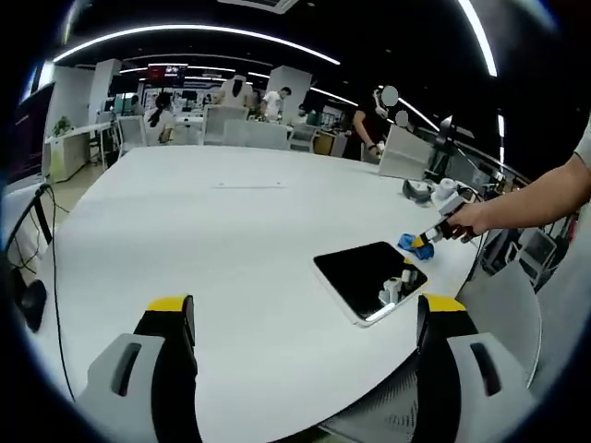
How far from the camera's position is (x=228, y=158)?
90.3 centimetres

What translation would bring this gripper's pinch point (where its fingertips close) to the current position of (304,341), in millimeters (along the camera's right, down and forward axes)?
(4, 108, 100)

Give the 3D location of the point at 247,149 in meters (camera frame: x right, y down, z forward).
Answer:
(-0.350, -0.454, 1.155)

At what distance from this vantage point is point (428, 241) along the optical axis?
16.70 inches

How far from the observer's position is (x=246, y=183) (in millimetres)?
650

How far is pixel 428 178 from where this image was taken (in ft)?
6.131

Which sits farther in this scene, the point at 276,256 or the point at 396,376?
the point at 276,256

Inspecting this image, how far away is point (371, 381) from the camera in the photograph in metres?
0.175

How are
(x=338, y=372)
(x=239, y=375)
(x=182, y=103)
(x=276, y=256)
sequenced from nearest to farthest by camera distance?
1. (x=239, y=375)
2. (x=338, y=372)
3. (x=276, y=256)
4. (x=182, y=103)

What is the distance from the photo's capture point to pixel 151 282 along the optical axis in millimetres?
233

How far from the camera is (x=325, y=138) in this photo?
466.2cm

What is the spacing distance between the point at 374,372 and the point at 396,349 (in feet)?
0.187

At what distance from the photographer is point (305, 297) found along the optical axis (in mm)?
292

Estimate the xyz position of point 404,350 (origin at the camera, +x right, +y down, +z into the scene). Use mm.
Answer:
(154, 195, 219)

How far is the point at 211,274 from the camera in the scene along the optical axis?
288 millimetres

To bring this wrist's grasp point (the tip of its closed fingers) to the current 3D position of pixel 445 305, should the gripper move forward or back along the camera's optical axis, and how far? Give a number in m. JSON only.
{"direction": "back", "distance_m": 0.043}

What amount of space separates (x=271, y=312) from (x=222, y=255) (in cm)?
14.6

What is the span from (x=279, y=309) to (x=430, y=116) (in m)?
6.377

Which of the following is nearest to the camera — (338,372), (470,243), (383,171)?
(338,372)

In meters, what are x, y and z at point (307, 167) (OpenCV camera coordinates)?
(0.022, -0.290, 1.029)

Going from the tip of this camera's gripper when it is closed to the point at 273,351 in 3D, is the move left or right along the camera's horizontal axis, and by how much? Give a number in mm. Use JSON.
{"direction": "left", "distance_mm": 34}

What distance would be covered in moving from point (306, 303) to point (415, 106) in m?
6.117

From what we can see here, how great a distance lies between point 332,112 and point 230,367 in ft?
19.712

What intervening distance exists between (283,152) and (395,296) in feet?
3.902

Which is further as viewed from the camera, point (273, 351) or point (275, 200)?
point (275, 200)

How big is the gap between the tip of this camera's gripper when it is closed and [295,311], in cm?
16.3

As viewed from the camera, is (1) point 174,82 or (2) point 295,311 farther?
(1) point 174,82
